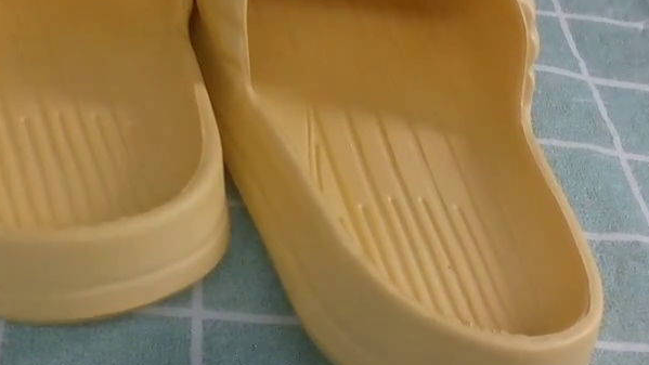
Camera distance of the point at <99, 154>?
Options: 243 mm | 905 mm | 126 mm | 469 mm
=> 243 mm
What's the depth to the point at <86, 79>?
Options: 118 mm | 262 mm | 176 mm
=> 262 mm
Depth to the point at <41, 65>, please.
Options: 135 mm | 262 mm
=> 262 mm
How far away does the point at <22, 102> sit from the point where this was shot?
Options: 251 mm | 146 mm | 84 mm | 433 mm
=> 251 mm
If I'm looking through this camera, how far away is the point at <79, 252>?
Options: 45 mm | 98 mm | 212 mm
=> 212 mm
